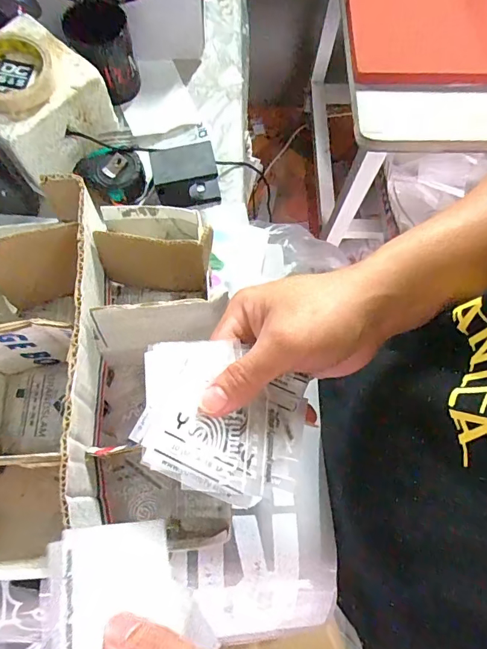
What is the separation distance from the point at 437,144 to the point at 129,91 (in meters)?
0.41

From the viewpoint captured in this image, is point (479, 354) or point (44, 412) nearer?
point (479, 354)

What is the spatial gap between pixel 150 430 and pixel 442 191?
43.70 inches

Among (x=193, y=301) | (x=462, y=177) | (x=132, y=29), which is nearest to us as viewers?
(x=193, y=301)

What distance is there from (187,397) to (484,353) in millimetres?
169

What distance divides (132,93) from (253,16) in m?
0.81

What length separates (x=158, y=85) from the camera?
63.8cm

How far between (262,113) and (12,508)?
139.7 centimetres

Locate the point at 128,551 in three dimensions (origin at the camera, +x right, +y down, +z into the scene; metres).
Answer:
(-0.059, 0.116, 0.216)

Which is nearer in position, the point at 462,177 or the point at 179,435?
the point at 179,435

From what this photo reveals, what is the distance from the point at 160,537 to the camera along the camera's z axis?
0.749 ft

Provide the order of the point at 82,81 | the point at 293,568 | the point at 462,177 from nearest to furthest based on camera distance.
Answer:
1. the point at 293,568
2. the point at 82,81
3. the point at 462,177

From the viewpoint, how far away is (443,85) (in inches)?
19.90

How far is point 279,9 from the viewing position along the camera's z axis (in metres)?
1.14

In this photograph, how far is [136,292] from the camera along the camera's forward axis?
1.421ft

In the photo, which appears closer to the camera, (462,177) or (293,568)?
(293,568)

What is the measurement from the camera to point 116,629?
19.1cm

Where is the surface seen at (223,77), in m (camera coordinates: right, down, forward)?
(-0.030, -0.373, 0.641)

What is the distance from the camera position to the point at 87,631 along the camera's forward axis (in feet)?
0.62

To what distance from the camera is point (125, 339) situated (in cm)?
35.3

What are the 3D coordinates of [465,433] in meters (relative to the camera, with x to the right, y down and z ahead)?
(0.117, 0.057, 0.224)

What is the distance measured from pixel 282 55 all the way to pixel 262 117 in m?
0.20

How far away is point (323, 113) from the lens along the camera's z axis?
1362 mm
